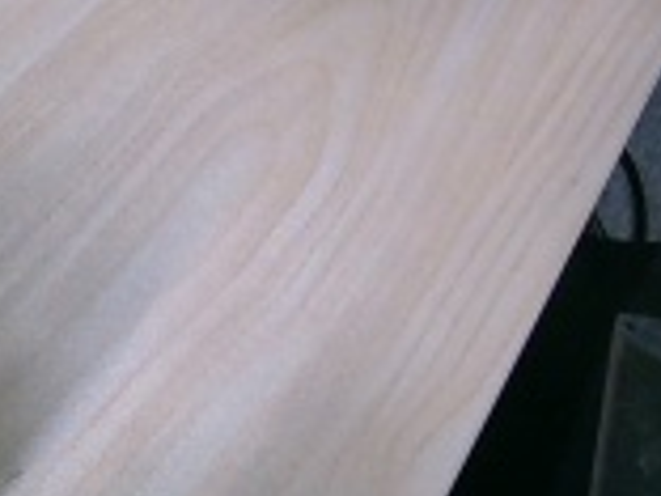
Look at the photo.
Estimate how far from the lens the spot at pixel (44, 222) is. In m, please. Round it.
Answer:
0.16
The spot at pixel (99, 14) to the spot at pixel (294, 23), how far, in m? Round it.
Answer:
0.04
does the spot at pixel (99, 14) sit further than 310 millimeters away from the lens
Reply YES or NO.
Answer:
NO
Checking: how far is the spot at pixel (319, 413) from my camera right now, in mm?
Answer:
153
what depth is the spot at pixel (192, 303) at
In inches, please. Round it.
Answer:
6
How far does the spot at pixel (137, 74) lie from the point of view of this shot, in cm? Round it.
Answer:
19
